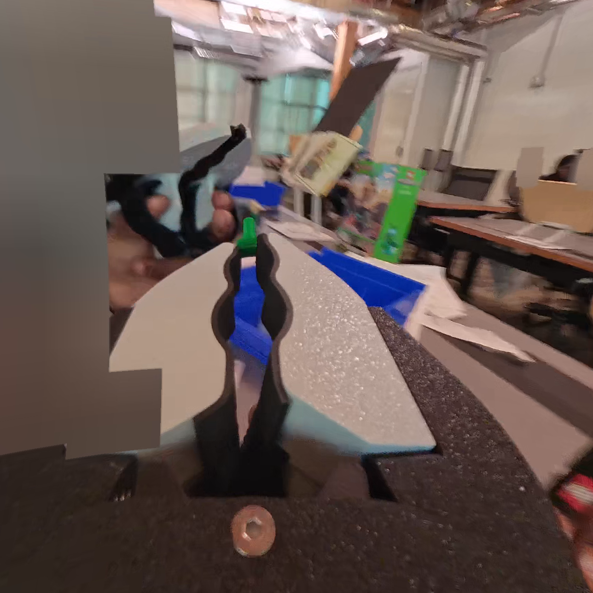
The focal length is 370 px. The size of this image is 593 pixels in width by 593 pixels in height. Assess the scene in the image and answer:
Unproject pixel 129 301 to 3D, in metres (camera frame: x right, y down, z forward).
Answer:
(-0.122, 0.003, 0.256)

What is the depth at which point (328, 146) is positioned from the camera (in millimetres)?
1135

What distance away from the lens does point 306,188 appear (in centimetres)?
115.8

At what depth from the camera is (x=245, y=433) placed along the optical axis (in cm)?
40.6

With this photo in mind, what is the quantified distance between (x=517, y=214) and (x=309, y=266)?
3136mm

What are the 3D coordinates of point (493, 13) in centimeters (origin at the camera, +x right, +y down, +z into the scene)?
(226.7, -333.4, 443.1)

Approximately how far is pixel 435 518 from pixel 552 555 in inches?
0.59

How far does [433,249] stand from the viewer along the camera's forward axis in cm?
286.7

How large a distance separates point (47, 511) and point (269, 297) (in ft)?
0.221

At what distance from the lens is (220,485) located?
0.338 meters

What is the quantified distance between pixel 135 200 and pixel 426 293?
0.768 meters

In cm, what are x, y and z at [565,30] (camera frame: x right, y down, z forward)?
(307.1, -311.4, 450.0)

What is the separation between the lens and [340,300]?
0.324 feet

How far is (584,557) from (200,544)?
0.362 meters

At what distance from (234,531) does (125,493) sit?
0.020 meters

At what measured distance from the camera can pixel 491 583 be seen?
0.165 feet

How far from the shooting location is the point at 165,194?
0.685ft

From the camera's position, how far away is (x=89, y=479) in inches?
2.24
